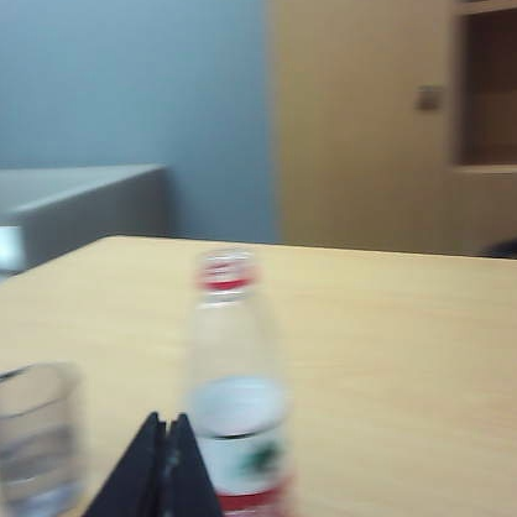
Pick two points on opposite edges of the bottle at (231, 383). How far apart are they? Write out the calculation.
Real size ≈ 5.8 cm
Opposite edges: (188, 383), (282, 383)
Apparent size = 282 − 188 = 94 px
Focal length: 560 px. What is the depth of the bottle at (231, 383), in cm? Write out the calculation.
Distance = focal length × real size ÷ apparent size = 560 × 5.8 ÷ 94 = 34.6 cm
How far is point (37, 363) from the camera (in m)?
0.73
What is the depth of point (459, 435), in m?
0.50
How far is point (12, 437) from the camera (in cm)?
41.9
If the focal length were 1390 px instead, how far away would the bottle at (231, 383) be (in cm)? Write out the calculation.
Distance = focal length × real size ÷ apparent size = 1390 × 5.8 ÷ 94 = 85.8 cm
